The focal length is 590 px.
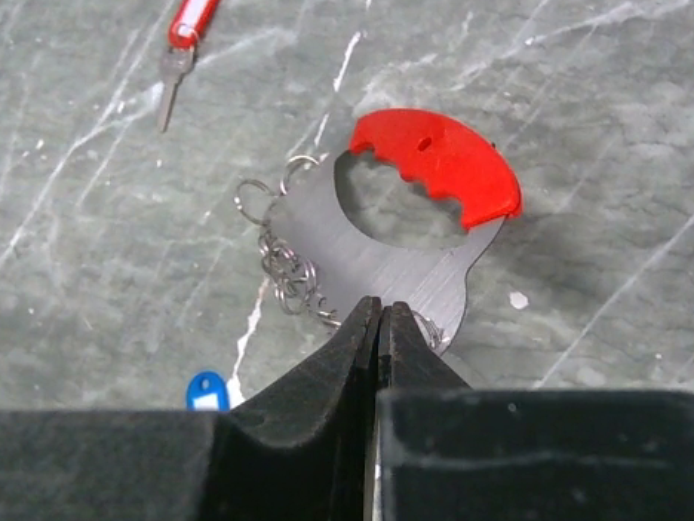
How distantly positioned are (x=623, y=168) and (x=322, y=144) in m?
0.137

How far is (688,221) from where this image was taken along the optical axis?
20.3 cm

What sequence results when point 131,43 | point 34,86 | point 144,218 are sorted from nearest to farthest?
point 144,218 → point 131,43 → point 34,86

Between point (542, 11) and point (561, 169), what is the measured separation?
7.1cm

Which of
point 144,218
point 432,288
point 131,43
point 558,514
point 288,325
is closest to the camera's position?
point 558,514

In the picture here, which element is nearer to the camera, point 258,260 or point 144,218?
point 258,260

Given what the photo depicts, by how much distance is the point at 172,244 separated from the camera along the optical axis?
1.040 feet

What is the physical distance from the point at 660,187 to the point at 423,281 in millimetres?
100

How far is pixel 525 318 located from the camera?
227 mm

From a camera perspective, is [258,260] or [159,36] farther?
[159,36]

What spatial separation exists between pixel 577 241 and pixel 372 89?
118 millimetres

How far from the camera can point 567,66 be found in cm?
23.0

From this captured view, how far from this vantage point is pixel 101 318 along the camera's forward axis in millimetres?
334

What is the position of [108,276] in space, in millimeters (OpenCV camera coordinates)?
(-130, 9, 336)

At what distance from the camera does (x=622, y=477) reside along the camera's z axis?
0.030 meters

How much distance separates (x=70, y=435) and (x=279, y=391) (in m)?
0.056

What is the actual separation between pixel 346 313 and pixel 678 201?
0.143m

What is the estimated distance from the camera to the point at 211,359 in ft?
0.972

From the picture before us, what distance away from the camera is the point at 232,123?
308mm

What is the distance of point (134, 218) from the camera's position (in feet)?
1.089

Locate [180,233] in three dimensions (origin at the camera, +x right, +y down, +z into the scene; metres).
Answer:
(-0.087, -0.014, 0.315)

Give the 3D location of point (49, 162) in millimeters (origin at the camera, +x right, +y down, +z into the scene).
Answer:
(-179, -60, 370)

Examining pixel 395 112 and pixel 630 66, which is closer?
pixel 630 66
